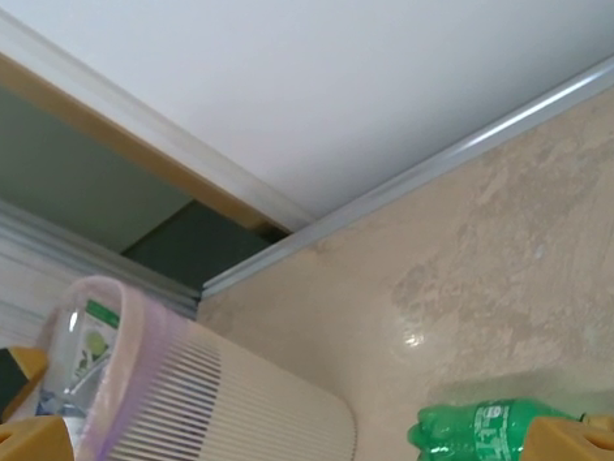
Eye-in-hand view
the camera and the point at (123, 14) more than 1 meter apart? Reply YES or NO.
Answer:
NO
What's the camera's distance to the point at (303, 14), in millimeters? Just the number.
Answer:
595
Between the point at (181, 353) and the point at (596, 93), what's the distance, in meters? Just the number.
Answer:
0.489
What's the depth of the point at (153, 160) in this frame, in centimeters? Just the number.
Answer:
81.2
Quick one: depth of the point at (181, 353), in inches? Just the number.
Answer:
16.6
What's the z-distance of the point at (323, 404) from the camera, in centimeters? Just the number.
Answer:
54.1
